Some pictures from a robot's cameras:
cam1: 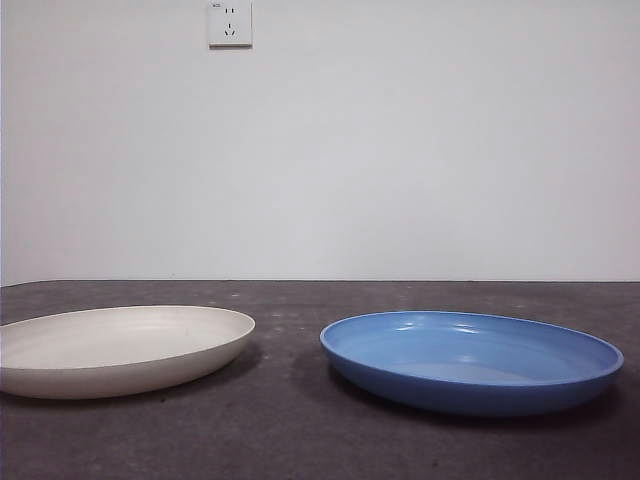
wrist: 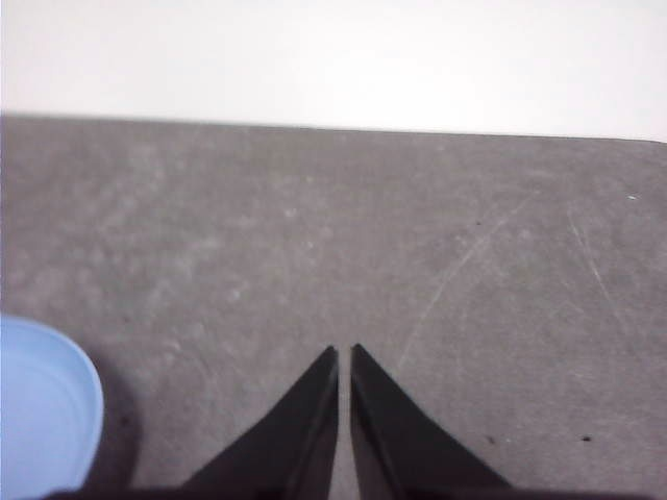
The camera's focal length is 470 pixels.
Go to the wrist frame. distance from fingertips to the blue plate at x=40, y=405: 212 millimetres
